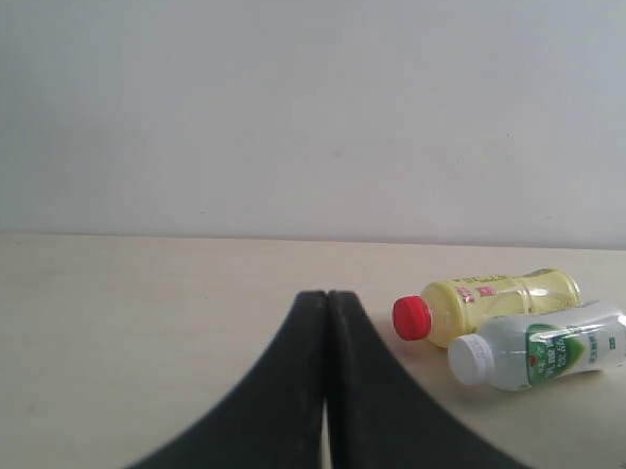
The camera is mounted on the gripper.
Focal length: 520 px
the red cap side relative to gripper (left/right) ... right
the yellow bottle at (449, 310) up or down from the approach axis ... down
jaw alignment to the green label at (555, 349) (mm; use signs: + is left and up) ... [-193, -211]
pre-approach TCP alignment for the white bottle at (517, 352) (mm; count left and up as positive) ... [-157, -207]
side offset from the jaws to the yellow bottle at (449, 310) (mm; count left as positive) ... -114
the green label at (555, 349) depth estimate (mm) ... 447
